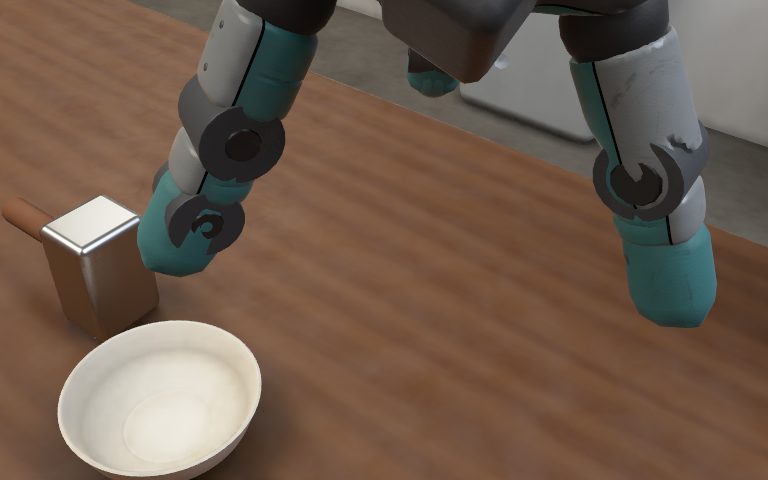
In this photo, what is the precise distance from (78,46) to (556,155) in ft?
5.551

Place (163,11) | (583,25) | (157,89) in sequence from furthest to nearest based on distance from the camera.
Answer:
(163,11)
(157,89)
(583,25)

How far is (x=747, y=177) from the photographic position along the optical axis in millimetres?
2406

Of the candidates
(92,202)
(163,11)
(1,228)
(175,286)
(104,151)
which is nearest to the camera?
(92,202)

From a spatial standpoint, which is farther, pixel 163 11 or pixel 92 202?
pixel 163 11

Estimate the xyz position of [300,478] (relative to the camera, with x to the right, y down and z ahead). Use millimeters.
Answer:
(-65, 184, 560)

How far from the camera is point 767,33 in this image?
2.392m

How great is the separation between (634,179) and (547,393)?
493mm

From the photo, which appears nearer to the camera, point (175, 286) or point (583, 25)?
point (583, 25)

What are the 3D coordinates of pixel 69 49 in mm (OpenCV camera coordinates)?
(-483, -293, 1113)

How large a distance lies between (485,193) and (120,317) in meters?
0.441

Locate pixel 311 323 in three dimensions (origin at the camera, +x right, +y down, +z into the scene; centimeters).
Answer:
(-6.9, 7.9, 69.0)

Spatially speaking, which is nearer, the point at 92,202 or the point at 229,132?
the point at 229,132

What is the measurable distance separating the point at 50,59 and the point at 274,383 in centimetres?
72.3

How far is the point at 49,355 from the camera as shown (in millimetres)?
641

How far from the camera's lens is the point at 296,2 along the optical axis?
0.547ft

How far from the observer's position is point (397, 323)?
2.284ft

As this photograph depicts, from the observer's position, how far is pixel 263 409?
1.997 ft

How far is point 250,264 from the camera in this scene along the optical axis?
75.0 cm

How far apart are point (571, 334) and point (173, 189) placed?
22.39 inches

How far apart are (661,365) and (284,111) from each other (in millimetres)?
584

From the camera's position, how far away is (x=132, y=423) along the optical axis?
0.582 m

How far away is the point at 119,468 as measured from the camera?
0.540 meters
